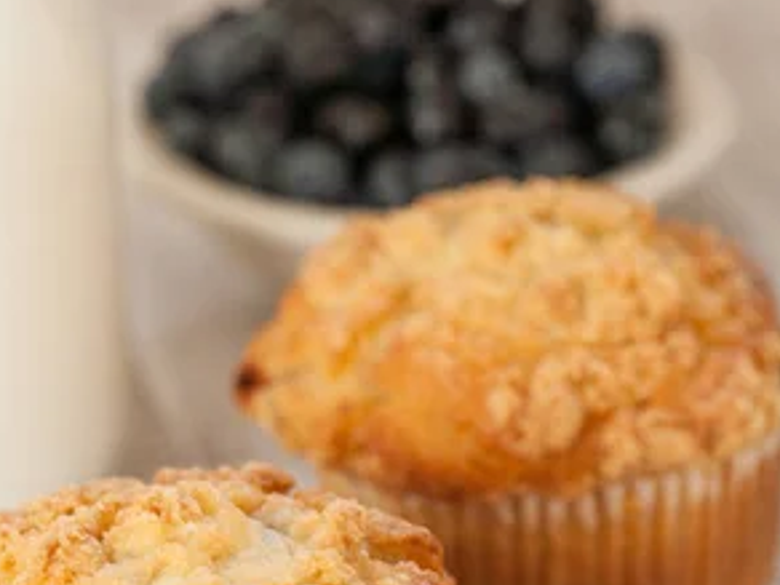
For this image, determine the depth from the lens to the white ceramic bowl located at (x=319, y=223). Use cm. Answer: The white ceramic bowl located at (x=319, y=223) sits about 66.0 centimeters away.
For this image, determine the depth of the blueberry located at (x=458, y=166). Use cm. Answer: The blueberry located at (x=458, y=166) sits about 66.3 centimeters away.
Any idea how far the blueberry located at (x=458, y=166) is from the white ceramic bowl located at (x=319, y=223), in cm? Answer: My estimate is 2.6 centimeters.
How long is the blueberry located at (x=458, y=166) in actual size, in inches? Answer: Looks like 0.6 inches.
